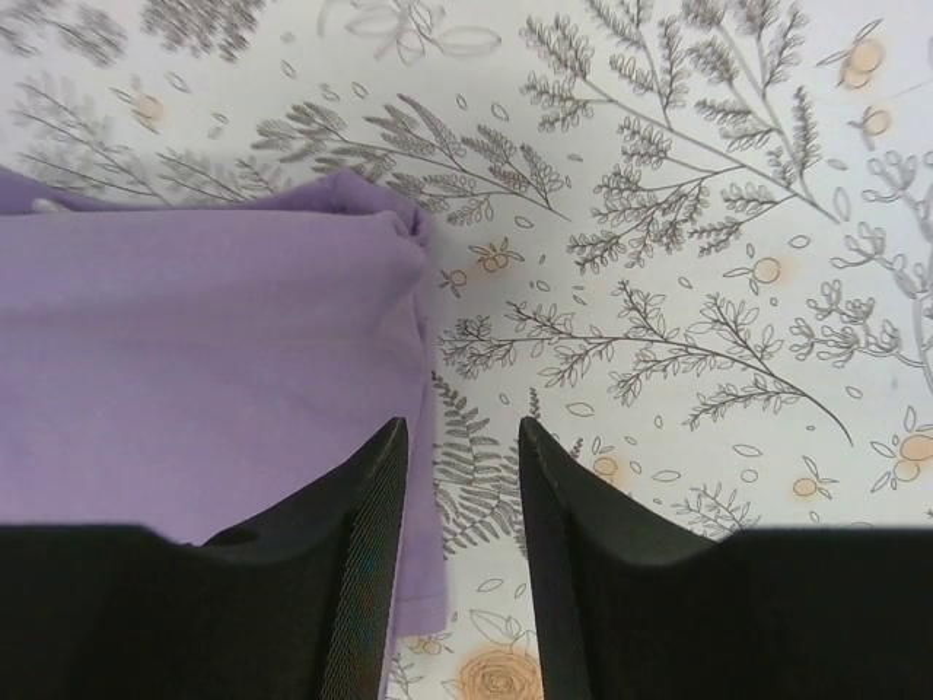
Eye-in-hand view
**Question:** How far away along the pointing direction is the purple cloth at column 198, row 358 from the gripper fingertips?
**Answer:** 0.049 meters ahead.

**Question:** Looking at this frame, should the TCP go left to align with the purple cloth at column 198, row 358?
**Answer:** yes

